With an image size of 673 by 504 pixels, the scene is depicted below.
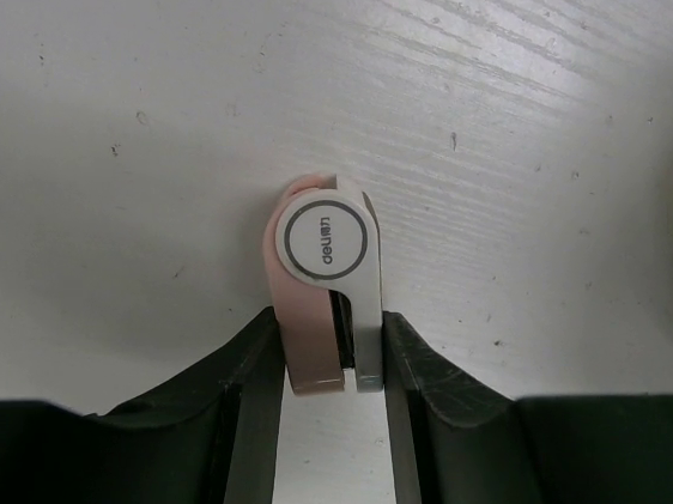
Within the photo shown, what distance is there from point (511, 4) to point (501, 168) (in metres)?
0.046

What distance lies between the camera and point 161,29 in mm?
125

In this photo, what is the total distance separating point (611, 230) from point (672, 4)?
6.9 cm

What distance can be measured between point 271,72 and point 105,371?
10.5cm

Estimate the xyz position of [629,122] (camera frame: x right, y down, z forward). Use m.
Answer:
(0.094, -0.041, 0.146)

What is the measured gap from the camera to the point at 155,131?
5.17 inches

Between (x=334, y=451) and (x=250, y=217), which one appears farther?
(x=334, y=451)

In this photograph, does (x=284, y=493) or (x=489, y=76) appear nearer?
(x=489, y=76)

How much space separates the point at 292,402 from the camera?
0.160m

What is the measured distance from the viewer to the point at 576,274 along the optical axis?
0.159m

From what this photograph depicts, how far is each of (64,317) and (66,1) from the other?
8.7 cm

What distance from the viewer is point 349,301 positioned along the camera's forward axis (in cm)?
12.6

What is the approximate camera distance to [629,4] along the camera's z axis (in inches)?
5.36

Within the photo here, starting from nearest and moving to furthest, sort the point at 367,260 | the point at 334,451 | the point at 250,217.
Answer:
1. the point at 367,260
2. the point at 250,217
3. the point at 334,451

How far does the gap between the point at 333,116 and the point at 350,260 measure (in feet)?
0.146

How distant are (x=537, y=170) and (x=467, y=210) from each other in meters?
0.025

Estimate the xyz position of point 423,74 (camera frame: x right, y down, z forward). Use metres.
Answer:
(0.025, -0.051, 0.135)

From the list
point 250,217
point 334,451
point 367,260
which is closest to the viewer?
point 367,260

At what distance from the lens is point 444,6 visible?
0.131m

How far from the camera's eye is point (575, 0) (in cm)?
13.4

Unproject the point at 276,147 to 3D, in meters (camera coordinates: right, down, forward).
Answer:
(-0.017, -0.030, 0.136)

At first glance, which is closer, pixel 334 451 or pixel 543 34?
pixel 543 34

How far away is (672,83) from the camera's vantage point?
0.144m
